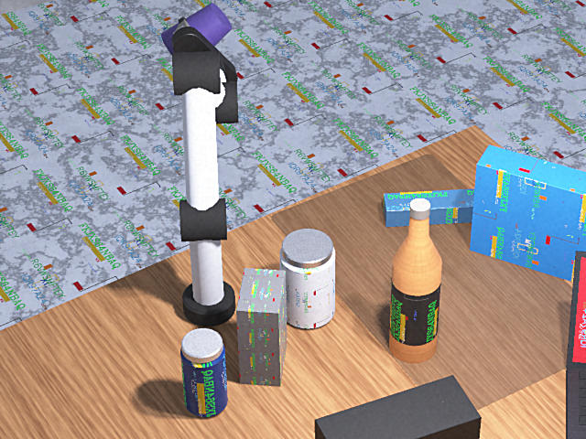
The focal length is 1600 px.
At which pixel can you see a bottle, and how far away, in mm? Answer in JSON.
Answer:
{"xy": [416, 291], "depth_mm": 2431}

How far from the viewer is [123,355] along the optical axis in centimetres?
255.8

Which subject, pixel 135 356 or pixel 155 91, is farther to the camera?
pixel 155 91

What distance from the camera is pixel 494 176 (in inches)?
102.59

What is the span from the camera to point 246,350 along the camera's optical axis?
2456 millimetres

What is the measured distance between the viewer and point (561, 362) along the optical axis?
2.533 m

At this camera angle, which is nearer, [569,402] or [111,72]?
[569,402]

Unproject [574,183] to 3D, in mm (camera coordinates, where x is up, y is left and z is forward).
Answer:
(58, -453, 2566)

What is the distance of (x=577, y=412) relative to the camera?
2.439m

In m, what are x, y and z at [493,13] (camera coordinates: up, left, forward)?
(0.627, -0.608, 4.848)

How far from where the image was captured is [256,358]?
246.4 cm

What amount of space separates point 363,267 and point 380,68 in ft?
6.605

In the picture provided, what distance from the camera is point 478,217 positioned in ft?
8.782

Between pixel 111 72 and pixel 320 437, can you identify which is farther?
pixel 111 72

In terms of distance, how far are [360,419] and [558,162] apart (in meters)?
2.090

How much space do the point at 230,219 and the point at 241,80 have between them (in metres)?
0.608

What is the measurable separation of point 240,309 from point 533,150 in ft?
6.913

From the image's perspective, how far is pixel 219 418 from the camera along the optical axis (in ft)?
8.054
